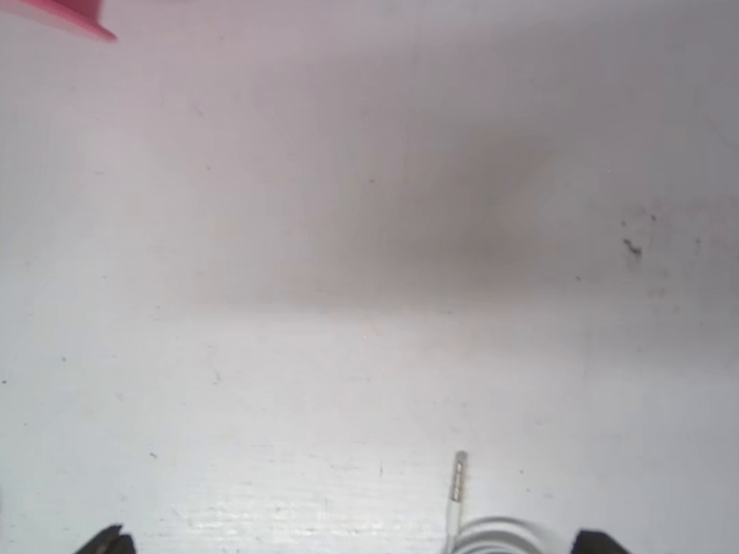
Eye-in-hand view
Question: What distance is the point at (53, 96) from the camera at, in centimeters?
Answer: approx. 21.2 cm

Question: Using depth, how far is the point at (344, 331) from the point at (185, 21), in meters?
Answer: approx. 0.146 m

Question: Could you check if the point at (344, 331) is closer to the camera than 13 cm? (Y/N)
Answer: N

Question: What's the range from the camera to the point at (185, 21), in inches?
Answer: approx. 7.9 in

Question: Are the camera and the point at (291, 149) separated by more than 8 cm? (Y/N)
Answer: Y

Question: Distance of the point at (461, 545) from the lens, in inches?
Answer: approx. 7.1 in

